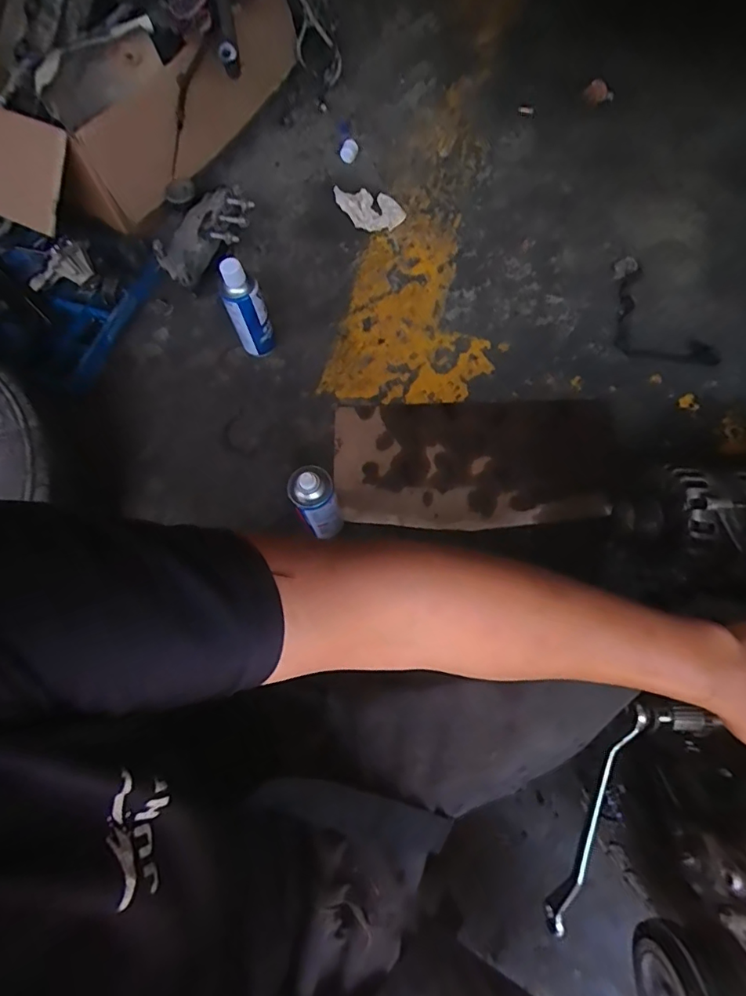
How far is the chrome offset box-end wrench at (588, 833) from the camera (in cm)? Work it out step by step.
Opposite edges: (640, 704), (549, 930)
Actual size across the view ≈ 26.2 cm
Apparent size = √((640 − 549)² + (930 − 704)²) = 244 px
Focal length ≈ 510 px
Depth = focal length × actual size / apparent size = 510 × 26.2 / 244 = 54.8 cm
